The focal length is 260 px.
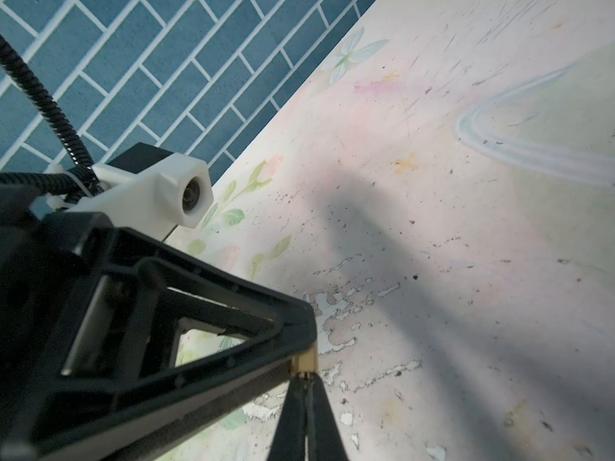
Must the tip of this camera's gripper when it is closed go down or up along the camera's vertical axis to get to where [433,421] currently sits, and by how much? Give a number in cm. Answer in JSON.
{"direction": "down", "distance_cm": 3.5}

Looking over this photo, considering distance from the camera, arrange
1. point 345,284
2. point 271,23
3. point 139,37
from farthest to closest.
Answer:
point 271,23, point 139,37, point 345,284

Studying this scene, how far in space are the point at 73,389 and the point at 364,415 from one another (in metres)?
0.139

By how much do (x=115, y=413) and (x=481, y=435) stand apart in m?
0.145

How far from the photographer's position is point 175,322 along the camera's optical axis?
0.114 metres

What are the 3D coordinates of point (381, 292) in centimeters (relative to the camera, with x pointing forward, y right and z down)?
(17.8, 5.0, 4.0)

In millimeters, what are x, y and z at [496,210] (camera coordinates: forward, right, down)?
(164, 117, -11)

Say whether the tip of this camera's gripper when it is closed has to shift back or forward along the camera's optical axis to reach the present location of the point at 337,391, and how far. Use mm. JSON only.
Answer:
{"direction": "forward", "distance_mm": 68}

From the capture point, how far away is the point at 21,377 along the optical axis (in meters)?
0.062

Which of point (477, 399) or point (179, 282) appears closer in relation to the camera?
point (179, 282)

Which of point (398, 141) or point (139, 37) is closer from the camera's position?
point (398, 141)

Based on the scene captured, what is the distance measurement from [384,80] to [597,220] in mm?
242

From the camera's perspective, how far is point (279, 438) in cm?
6.4

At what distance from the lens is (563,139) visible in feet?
0.536

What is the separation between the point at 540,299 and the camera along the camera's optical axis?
130 millimetres

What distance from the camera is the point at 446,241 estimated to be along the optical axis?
6.75 inches

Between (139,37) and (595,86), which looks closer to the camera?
(595,86)

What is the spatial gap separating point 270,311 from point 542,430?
0.124 metres

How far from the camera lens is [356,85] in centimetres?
34.1

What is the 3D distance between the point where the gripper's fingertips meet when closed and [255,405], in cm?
12.2

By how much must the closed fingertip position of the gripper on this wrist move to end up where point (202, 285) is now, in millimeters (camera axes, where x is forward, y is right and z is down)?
(3, -36, -35)

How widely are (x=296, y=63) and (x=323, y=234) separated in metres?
0.383

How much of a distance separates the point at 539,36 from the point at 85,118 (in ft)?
1.758

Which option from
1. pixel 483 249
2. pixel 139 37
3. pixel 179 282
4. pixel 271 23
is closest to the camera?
pixel 179 282

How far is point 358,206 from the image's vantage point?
0.231 meters

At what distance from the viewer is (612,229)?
0.129 meters

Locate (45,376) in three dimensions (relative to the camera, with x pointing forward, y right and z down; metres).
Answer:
(0.062, -0.065, 0.034)
